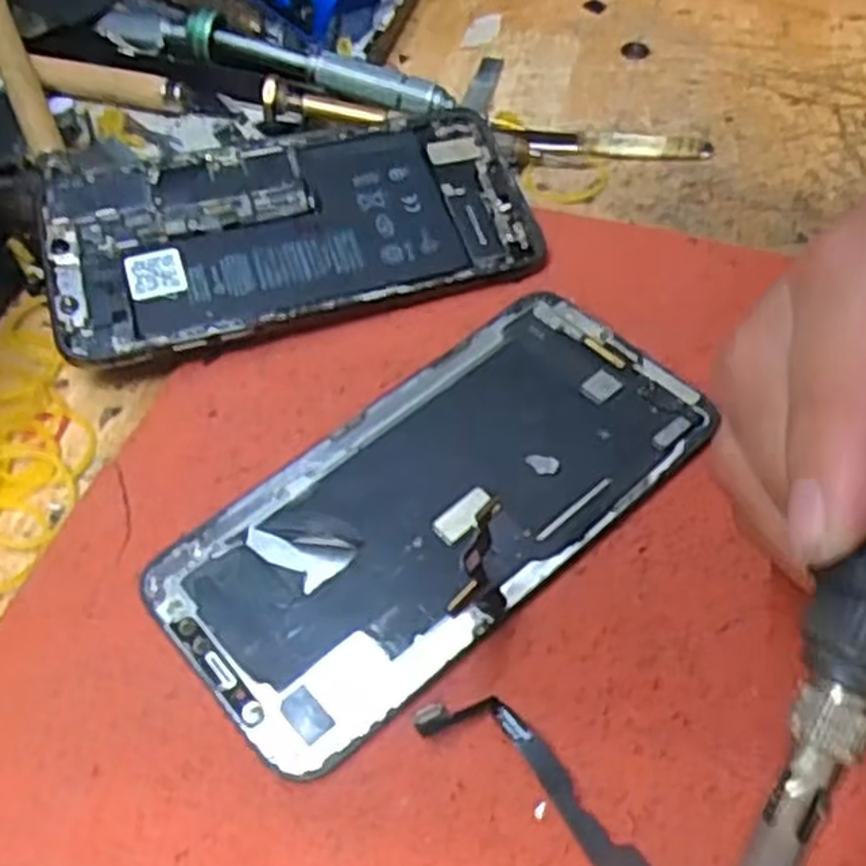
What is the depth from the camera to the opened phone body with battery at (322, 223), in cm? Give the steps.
Edges: (44, 271), (530, 207)
Real size across the view ≈ 14.6 cm
Size in the image = √((530 - 44)² + (271 - 207)²) = 490 px
Focal length ≈ 910 px
Depth = focal length · real size / size in the image = 910 · 14.6 / 490 = 27.1 cm
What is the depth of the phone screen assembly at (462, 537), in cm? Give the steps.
Edges: (211, 692), (624, 337)
Real size across the view ≈ 13.4 cm
Size in the image = √((624 - 211)² + (692 - 337)²) = 545 px
Depth = focal length · real size / size in the image = 910 · 13.4 / 545 = 22.4 cm
